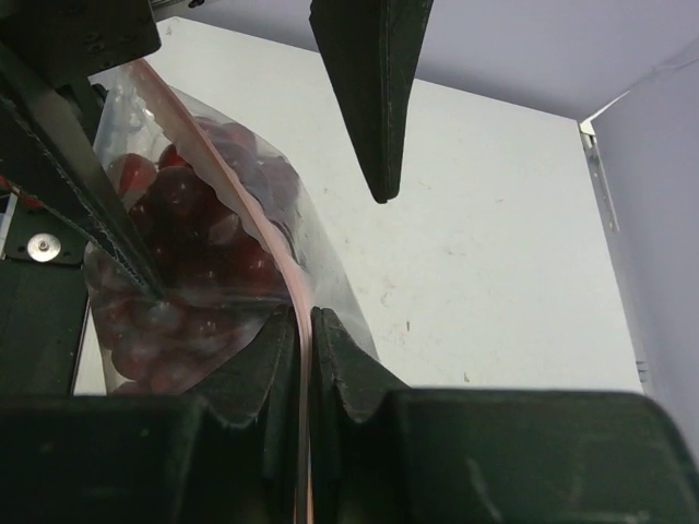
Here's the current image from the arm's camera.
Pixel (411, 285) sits 59.0 centimetres from the camera.
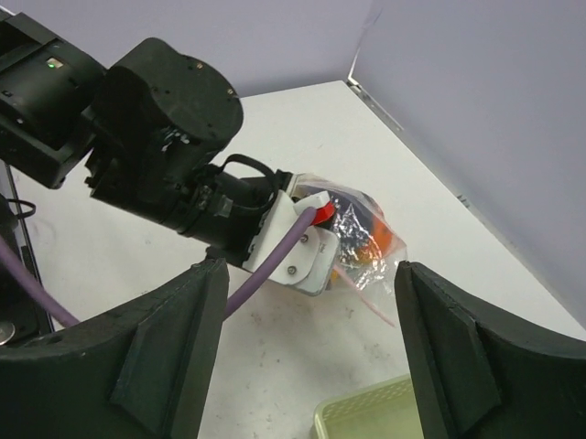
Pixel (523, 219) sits 71.7 centimetres from the camera.
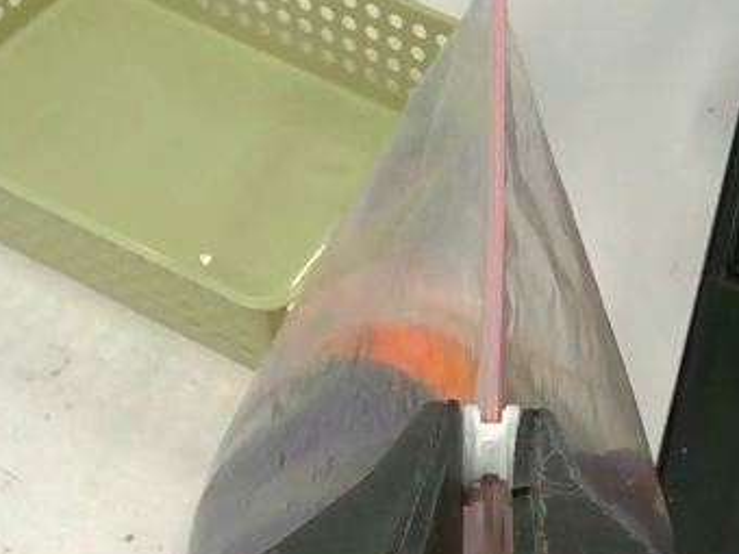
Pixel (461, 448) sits 12.9 centimetres from the camera.
